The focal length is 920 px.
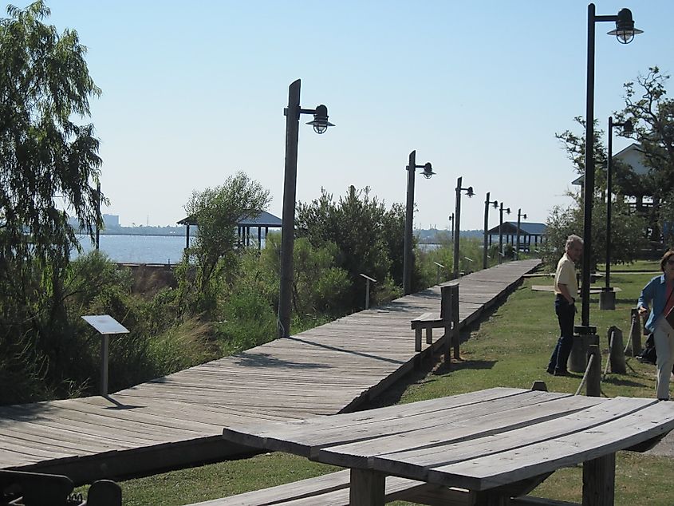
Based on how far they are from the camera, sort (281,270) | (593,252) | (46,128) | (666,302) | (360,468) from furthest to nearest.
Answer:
(593,252) > (281,270) > (46,128) > (666,302) > (360,468)

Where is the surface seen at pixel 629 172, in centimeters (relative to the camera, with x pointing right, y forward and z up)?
(1776, 5553, 486)

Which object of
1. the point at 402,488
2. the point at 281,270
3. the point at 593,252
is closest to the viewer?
the point at 402,488

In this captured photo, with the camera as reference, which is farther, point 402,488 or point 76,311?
point 76,311

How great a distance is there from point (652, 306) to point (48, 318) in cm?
767

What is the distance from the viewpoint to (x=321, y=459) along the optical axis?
3.60 m

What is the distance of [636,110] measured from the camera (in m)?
51.8

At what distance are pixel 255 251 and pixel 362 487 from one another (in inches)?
914

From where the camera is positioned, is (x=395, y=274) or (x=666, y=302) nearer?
(x=666, y=302)

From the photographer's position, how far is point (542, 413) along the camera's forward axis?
4.74 m

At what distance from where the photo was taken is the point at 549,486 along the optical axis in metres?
6.79

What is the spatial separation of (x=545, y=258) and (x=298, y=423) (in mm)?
24929

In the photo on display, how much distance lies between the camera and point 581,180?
56656 millimetres

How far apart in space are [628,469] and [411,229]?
18.3m

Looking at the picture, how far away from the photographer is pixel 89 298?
14469 millimetres

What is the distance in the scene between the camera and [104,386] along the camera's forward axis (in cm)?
933

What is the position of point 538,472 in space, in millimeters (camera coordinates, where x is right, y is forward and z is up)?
(769, 3488, -835)

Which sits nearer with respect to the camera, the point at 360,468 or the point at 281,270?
the point at 360,468

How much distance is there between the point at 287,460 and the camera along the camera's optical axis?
25.0 ft

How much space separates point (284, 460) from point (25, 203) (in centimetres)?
653

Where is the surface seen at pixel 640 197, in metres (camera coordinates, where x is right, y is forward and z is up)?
(18.33, 55.34, 3.35)

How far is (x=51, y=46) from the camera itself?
1287cm

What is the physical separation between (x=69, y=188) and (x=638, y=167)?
65045 mm
